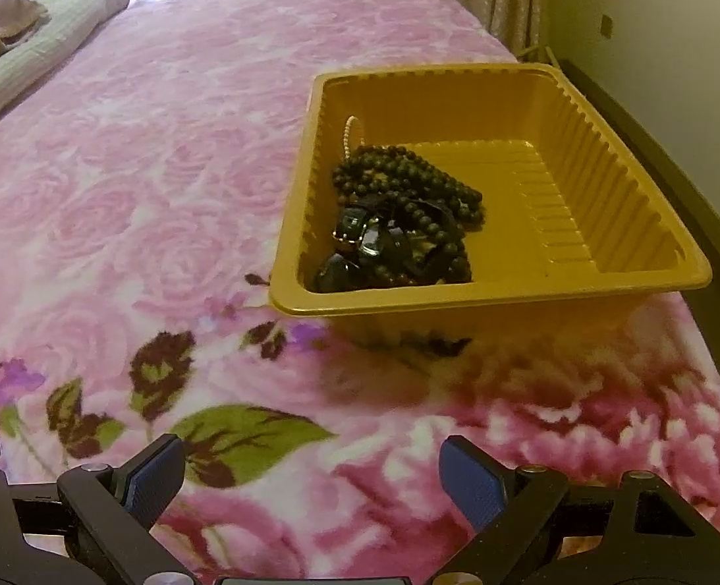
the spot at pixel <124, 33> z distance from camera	94.6 centimetres.
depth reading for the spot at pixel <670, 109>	132.4 centimetres.
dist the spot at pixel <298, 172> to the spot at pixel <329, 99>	13.1 centimetres.
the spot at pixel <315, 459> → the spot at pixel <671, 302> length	24.5 centimetres.
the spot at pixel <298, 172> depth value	28.5 centimetres.
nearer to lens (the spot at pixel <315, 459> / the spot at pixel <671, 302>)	The spot at pixel <315, 459>.
